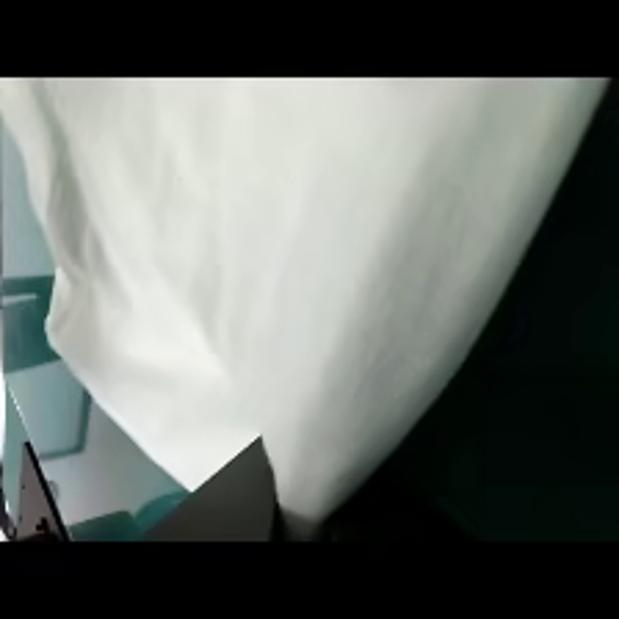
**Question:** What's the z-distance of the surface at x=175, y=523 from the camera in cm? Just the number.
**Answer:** 10.8

